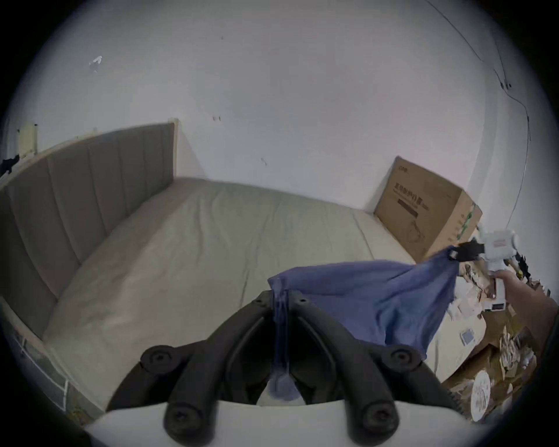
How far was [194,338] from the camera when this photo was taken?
281mm

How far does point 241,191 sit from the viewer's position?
3.368 feet

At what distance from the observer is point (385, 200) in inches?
43.63

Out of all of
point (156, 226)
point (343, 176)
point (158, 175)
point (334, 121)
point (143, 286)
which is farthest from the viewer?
point (343, 176)

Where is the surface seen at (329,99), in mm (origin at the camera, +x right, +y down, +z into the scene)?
(289, -727, 762)

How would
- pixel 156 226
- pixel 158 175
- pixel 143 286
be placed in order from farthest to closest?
pixel 158 175
pixel 156 226
pixel 143 286

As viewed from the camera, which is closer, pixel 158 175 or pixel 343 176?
pixel 158 175

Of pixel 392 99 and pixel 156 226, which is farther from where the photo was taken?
pixel 392 99

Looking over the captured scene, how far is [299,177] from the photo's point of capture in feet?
3.343

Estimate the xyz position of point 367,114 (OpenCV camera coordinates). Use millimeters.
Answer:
(554, -692, 801)

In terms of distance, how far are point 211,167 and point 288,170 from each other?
0.484 m

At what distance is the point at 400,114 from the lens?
0.773 meters

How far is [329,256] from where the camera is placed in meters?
0.654

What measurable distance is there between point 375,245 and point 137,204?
122.0 centimetres

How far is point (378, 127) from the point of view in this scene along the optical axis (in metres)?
0.843

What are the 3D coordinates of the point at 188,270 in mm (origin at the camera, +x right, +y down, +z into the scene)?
(-273, 137, 434)

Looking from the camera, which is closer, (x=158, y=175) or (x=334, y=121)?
(x=158, y=175)

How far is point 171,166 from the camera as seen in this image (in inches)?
31.76

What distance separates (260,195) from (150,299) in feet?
2.780

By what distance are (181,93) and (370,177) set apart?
1354 millimetres

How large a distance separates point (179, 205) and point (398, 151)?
1.440 m

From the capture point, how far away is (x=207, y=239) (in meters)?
0.571

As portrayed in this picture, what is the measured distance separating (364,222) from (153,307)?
1.242 meters
